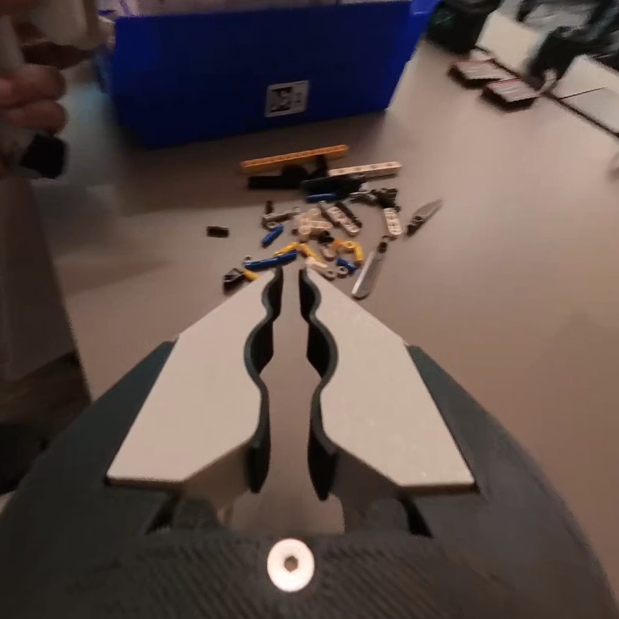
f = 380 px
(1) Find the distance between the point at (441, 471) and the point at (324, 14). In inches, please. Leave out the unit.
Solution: 13.7
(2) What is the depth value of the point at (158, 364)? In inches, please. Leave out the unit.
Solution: 3.4
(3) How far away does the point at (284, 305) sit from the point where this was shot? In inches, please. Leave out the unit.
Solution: 9.8
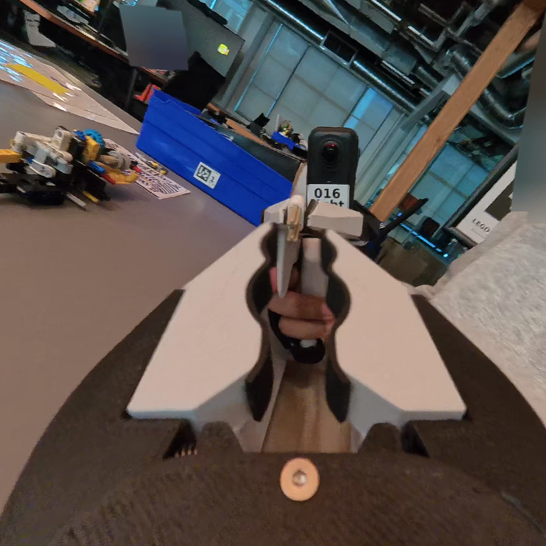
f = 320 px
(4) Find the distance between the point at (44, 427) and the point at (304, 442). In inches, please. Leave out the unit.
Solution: 5.9
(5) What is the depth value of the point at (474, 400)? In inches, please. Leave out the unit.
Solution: 2.5
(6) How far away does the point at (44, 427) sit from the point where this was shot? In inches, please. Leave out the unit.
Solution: 5.9
